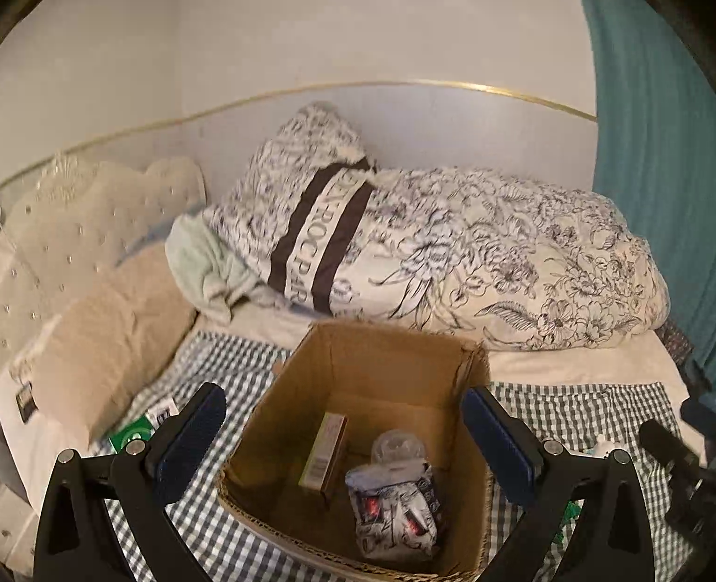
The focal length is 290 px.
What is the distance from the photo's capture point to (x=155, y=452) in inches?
2.27

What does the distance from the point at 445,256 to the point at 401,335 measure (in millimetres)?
220

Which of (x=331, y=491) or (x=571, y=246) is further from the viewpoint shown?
(x=571, y=246)

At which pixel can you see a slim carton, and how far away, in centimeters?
[325, 452], 28.6 centimeters

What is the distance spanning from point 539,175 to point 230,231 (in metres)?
1.15

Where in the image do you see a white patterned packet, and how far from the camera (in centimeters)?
(397, 512), 20.3 centimeters

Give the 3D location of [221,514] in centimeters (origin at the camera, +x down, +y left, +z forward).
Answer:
(29.2, 17.5, 26.1)

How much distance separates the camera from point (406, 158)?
1092 millimetres

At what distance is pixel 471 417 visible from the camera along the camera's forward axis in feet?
0.33

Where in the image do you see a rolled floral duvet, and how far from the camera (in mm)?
[494,265], 496 mm

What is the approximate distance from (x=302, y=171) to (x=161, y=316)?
445 millimetres

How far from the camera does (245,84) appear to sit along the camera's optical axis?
106.8 cm

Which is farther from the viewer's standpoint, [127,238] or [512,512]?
[127,238]

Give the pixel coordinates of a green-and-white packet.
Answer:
[132, 433]

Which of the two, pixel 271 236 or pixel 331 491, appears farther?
pixel 271 236

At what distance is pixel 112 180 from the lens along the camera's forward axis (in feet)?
2.78

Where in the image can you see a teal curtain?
(659,170)

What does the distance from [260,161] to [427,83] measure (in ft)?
2.40

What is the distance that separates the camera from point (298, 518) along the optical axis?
26.9 cm

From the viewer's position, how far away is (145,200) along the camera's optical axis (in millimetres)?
1033

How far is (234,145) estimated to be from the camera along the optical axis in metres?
1.26

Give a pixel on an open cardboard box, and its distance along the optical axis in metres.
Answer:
[377,367], 0.398 metres

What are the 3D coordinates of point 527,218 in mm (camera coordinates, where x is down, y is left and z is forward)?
(-185, -428, 621)
